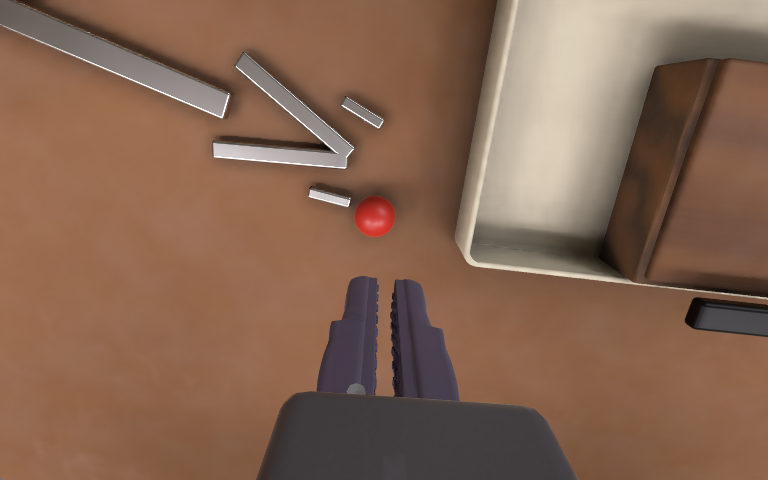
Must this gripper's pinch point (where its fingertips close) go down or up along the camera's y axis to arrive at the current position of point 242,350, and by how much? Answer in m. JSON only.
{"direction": "down", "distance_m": 0.064}

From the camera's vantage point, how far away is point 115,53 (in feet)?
0.81

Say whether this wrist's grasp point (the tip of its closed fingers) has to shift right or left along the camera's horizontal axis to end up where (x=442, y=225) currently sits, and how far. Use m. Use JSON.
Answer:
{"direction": "right", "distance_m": 0.042}

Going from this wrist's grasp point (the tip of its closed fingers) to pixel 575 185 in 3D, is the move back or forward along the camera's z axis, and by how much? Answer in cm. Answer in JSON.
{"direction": "forward", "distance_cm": 11.3}

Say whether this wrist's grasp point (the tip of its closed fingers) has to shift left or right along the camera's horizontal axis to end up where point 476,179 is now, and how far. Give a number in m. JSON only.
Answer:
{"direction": "right", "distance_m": 0.055}

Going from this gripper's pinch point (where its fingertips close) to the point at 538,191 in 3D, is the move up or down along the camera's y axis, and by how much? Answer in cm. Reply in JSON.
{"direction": "up", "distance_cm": 5.6}

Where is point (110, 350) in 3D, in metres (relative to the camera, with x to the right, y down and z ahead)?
(-0.216, 0.087, 0.324)

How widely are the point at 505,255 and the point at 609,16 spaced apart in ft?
0.52

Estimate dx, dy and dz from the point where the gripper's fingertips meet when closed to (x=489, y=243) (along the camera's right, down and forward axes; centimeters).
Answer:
(7.5, -2.1, 12.4)

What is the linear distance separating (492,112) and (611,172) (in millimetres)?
107

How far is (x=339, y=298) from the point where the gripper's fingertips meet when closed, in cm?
14.9

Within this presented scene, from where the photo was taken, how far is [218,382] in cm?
33.3

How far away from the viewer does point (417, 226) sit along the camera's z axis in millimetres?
293

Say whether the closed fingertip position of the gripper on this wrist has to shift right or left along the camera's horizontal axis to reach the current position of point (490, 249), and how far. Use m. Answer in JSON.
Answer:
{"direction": "right", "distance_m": 0.074}

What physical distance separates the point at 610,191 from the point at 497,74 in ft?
0.40

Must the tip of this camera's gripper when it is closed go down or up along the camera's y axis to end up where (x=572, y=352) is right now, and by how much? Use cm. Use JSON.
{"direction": "down", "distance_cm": 6.6}

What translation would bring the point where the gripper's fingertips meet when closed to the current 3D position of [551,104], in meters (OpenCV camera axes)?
(0.108, -0.110, 0.097)

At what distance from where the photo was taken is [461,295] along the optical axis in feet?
1.01

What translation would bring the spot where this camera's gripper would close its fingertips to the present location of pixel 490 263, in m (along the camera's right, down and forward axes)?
(0.067, -0.008, 0.092)

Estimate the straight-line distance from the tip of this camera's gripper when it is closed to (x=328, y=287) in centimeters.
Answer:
14.7
